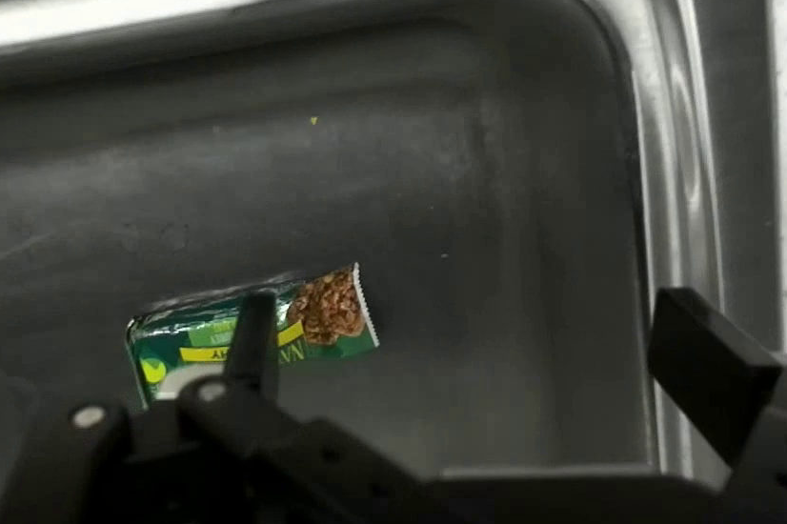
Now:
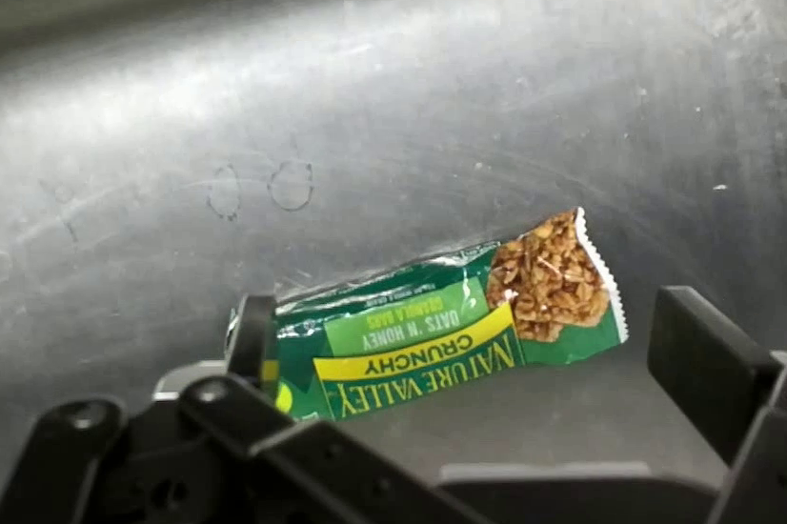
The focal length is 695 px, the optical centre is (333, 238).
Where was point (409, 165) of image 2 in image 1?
[250, 229]
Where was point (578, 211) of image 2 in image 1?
[355, 264]
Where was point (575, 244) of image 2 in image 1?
[350, 285]
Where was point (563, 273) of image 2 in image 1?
[339, 304]
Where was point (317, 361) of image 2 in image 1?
[182, 349]
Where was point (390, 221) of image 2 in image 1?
[237, 262]
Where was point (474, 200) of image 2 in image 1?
[291, 253]
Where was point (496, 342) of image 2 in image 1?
[293, 344]
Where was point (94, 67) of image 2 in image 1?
[49, 155]
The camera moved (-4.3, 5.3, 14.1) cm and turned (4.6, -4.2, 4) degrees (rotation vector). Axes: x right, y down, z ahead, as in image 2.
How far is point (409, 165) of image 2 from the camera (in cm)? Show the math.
In image 1: (250, 229)
Lens distortion: small
Without the rotation = (250, 229) rotated by (-4.6, 4.2, -4) degrees = (303, 289)
Parallax in y = 289 − 165 = 124 px
Pixels from centre = 289 − 238 = 51 px
Depth = (focal length × move down − pixels from centre × move ahead) ÷ parallax = (695 × 5.3 − 51 × 14.1) ÷ 124 = (3683.5 − 719.1) ÷ 124 = 2964.4 ÷ 124 = 23.9 cm
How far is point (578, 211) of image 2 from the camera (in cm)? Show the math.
In image 1: (355, 264)
Lens distortion: small
Without the rotation = (355, 264) rotated by (-4.6, 4.2, -4) degrees = (410, 317)
Parallax in x = 410 − 578 = -168 px
Pixels from centre = 410 − 333 = 77 px
Depth = (focal length × move right − pixels from centre × move ahead) ÷ parallax = (695 × (-4.3) − 77 × 14.1) ÷ (-168) = (-2988.5 − 1085.7) ÷ (-168) = -4074.2 ÷ (-168) = 24.3 cm
